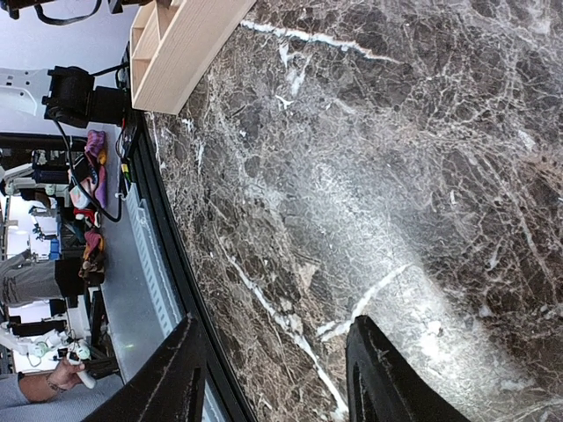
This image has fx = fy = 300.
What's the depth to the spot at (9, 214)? about 90.2 inches
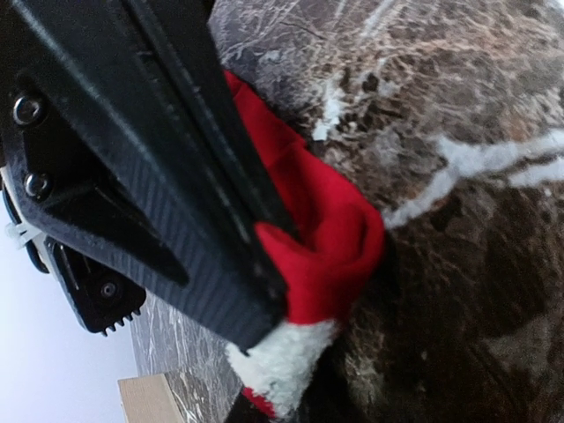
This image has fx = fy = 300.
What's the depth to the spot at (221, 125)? about 1.9 inches
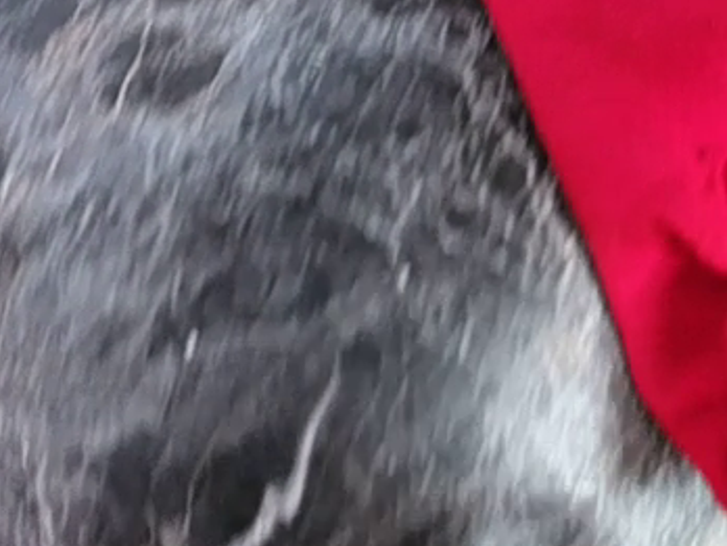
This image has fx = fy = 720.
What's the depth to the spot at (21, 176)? about 4.0 inches
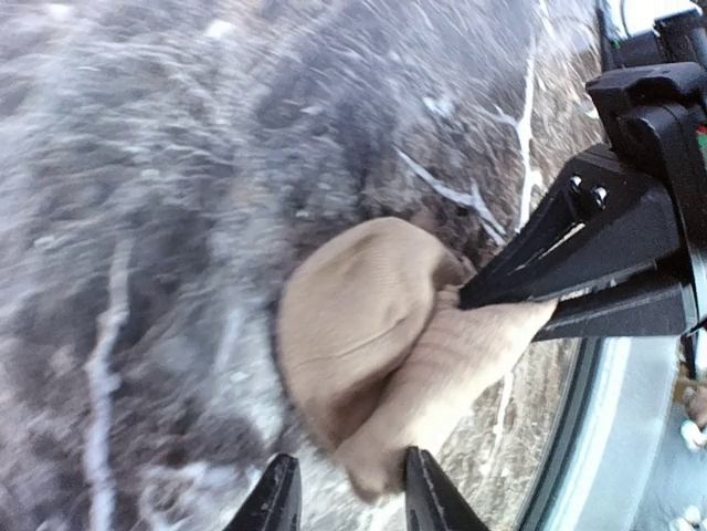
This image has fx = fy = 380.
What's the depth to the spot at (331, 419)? about 4.3 inches
